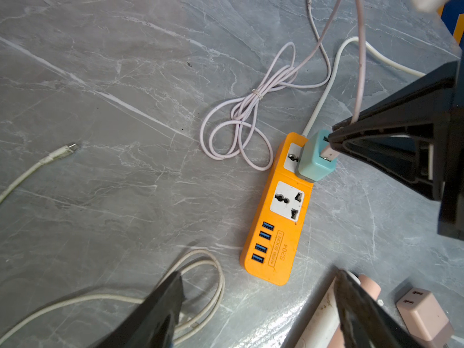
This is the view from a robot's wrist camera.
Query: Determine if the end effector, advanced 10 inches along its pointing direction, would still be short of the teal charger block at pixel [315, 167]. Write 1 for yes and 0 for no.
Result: 0
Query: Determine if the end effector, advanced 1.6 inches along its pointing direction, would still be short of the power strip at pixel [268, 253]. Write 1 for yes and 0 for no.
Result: 1
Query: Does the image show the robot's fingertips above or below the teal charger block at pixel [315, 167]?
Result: below
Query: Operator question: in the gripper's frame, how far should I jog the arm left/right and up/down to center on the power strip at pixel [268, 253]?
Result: 0.4 inches right, 2.8 inches down
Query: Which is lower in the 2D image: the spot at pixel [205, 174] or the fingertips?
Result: the fingertips
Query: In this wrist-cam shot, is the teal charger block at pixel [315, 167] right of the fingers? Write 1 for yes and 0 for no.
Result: 1
